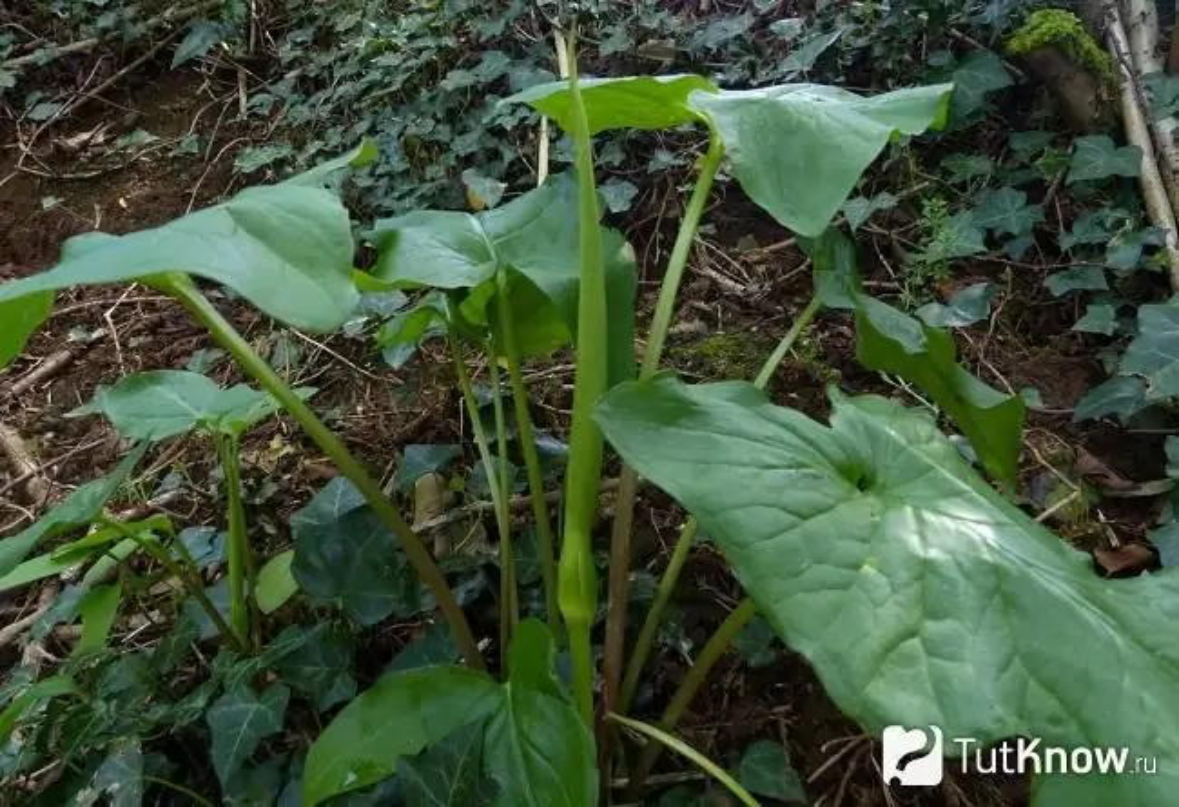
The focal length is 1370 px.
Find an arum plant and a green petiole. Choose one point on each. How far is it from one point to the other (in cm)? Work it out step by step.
Arum plant: at (775, 189), depth ≈ 60.3 cm
Green petiole: at (584, 421), depth ≈ 62.6 cm
Offset across the image ≈ 13.3 cm
Depth offset = 62.6 − 60.3 = 2.3 cm
Distance = √(offset across the image² + depth offset²) = √(13.3² + 2.3²) = 13.5 cm
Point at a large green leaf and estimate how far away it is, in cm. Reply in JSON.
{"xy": [512, 251], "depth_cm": 72.9}
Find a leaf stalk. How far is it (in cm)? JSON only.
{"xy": [332, 452], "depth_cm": 67.9}
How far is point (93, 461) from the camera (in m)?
1.018
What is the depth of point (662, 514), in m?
0.837
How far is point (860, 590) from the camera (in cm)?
51.1
